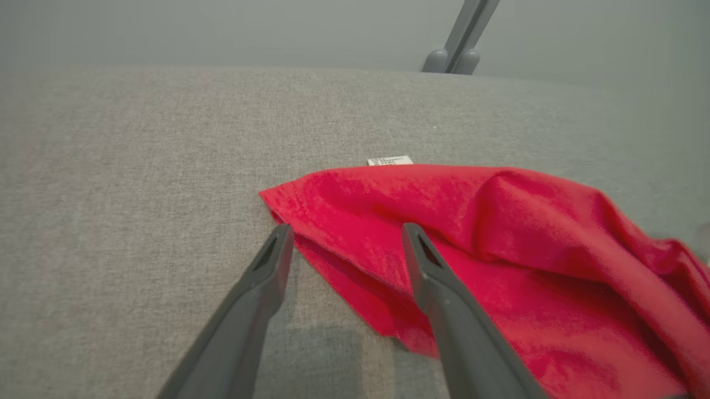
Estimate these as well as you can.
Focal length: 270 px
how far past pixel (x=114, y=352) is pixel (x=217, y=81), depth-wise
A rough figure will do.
~10 cm
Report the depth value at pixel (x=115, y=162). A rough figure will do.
~14 cm
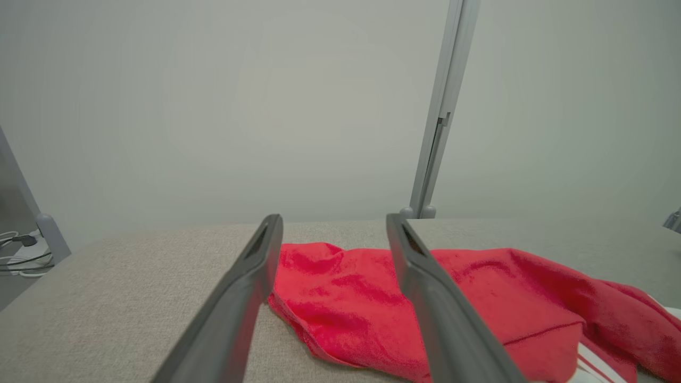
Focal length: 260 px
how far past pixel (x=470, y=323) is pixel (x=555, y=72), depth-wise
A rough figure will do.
~56 cm
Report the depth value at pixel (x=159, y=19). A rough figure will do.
~48 cm
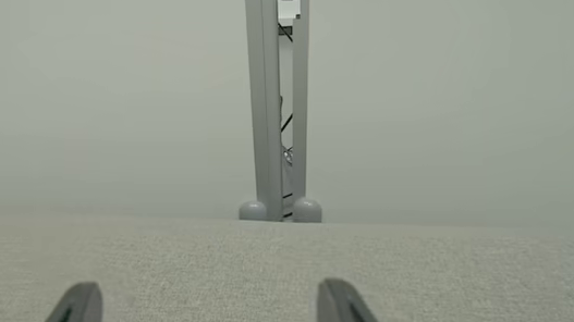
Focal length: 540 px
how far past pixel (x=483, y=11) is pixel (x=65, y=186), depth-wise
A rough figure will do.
~12 cm
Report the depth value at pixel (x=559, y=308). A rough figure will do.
~33 cm
